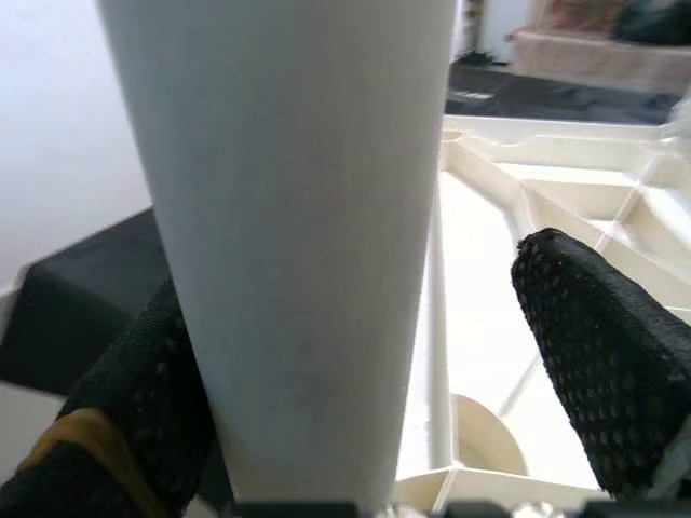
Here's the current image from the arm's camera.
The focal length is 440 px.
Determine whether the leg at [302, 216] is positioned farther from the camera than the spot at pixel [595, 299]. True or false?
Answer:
False.
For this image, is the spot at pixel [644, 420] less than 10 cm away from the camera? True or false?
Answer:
True.
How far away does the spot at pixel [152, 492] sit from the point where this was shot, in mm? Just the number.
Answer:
60
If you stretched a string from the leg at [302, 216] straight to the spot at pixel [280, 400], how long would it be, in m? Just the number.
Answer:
0.028
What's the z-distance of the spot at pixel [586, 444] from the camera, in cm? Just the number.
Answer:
7.0
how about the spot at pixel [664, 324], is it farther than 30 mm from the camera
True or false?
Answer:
True.
